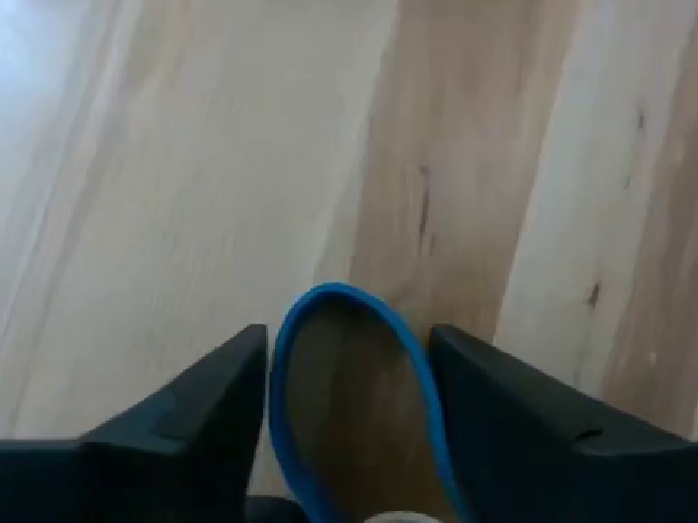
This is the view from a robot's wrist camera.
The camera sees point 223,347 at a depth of 8.8cm.
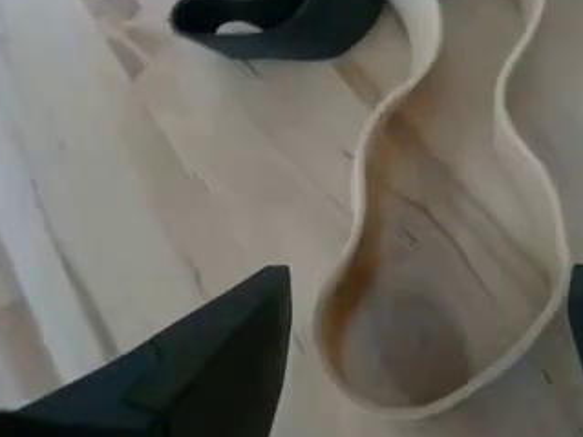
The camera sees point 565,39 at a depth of 13.7cm.
